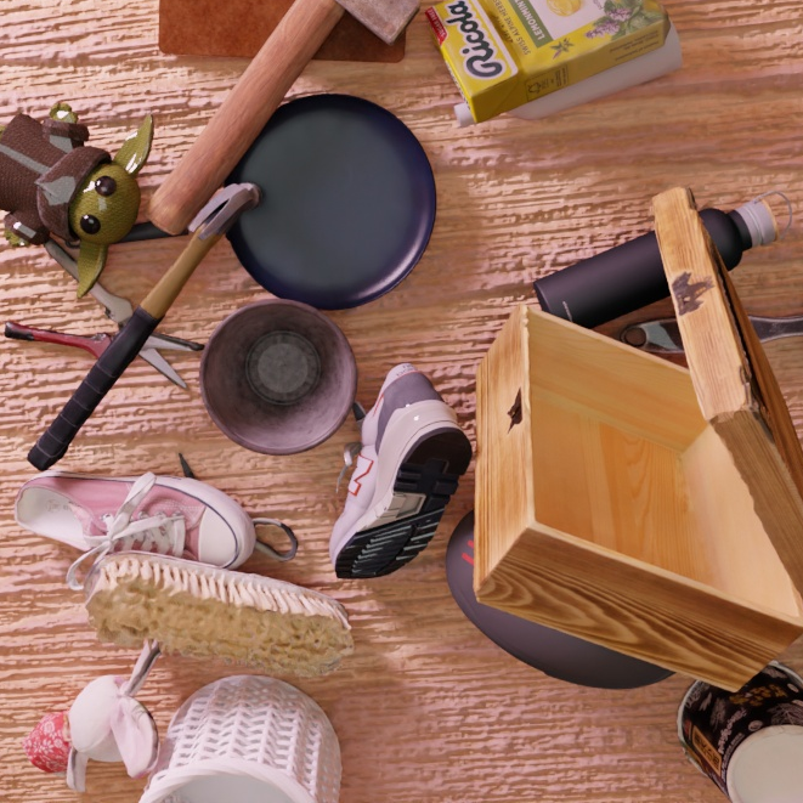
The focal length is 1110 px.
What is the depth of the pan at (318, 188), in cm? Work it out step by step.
Edge pixels: (329, 94), (329, 310)
Actual span across the view ≈ 20.4 cm
Span in pixels = 310 − 94 = 216 px
Depth = focal length × actual span ÷ span in pixels = 1110 × 20.4 ÷ 216 = 104.8 cm
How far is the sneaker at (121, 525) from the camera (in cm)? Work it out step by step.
Edge pixels: (14, 516), (254, 523)
Actual span across the view ≈ 23.0 cm
Span in pixels = √((254 − 14)² + (523 − 516)²) = 240 px
Depth = focal length × actual span ÷ span in pixels = 1110 × 23.0 ÷ 240 = 106.4 cm
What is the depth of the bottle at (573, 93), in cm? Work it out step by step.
Edge pixels: (460, 126), (681, 45)
Actual span across the view ≈ 21.0 cm
Span in pixels = √((681 − 460)² + (126 − 45)²) = 235 px
Depth = focal length × actual span ÷ span in pixels = 1110 × 21.0 ÷ 235 = 99.2 cm
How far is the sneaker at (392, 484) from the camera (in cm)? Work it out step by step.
Edge pixels: (433, 385), (337, 577)
Actual span across the view ≈ 20.1 cm
Span in pixels = √((433 − 337)² + (577 − 385)²) = 215 px
Depth = focal length × actual span ÷ span in pixels = 1110 × 20.1 ÷ 215 = 103.8 cm
